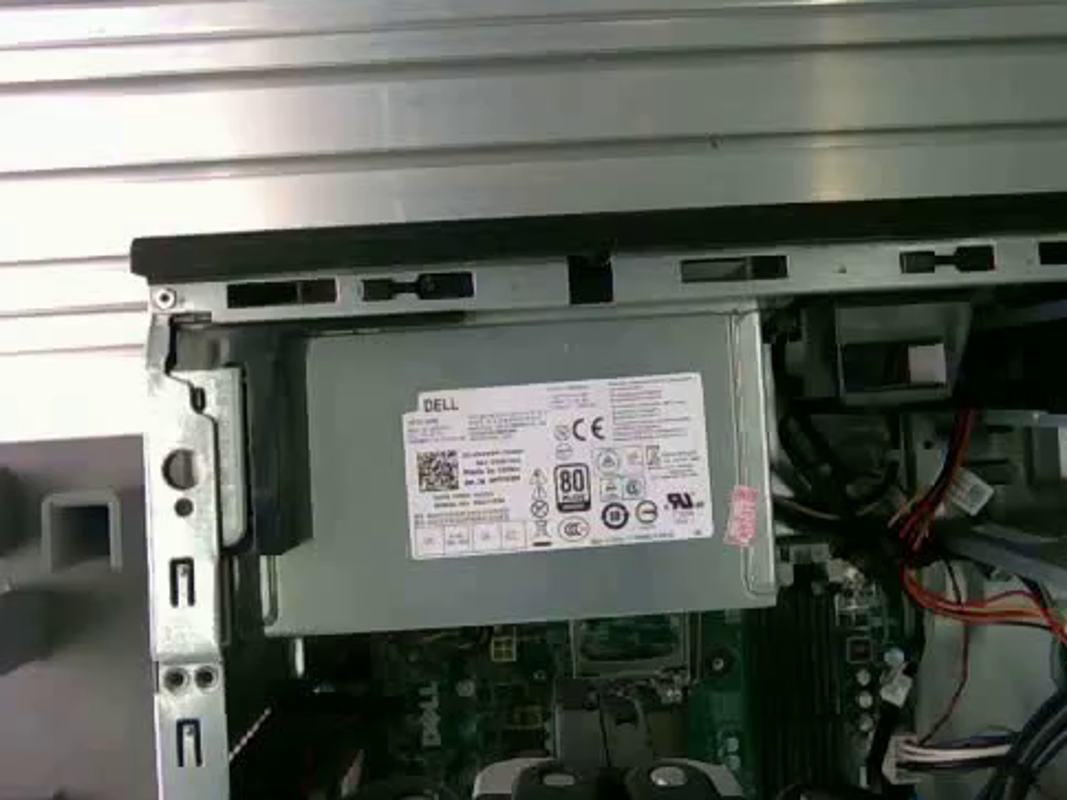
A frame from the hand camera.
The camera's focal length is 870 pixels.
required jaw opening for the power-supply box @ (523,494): 3.0 inches
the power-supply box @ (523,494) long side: 4.6 inches
